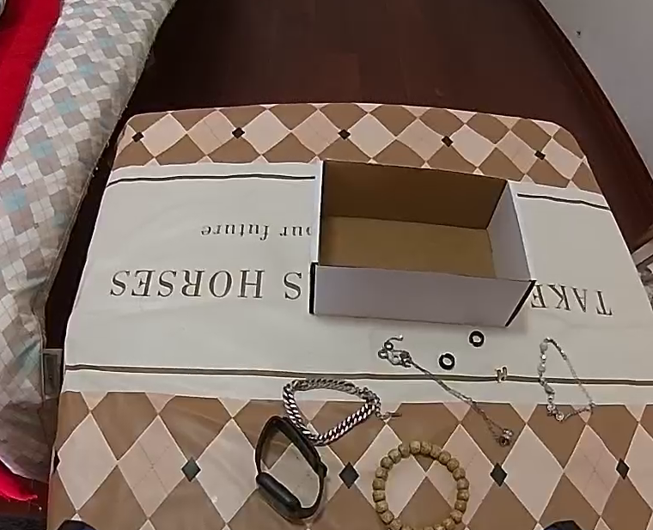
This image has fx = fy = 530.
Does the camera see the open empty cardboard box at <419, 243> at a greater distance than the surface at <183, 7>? No.
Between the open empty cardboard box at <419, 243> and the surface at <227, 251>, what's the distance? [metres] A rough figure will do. ~0.18 metres.
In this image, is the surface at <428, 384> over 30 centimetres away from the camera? Yes.
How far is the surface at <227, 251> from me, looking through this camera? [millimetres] ~492 millimetres.
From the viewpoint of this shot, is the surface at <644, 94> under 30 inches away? No.
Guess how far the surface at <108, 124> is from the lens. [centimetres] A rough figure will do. ~67 centimetres.
